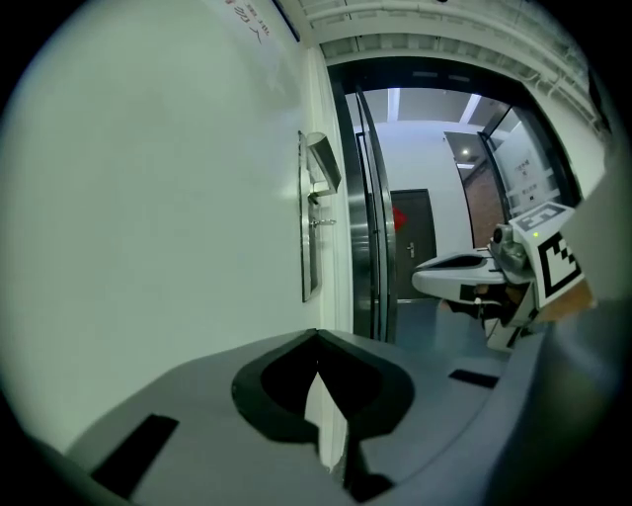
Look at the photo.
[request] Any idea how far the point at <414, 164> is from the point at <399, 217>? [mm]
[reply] Approximately 1341 mm.
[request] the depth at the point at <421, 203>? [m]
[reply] Approximately 2.62 m.
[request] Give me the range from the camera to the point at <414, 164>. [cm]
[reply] Approximately 266 cm.
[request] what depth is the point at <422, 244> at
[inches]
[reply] Approximately 103 in.
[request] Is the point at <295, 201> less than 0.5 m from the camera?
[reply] Yes.
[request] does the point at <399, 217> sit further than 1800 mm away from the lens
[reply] Yes.
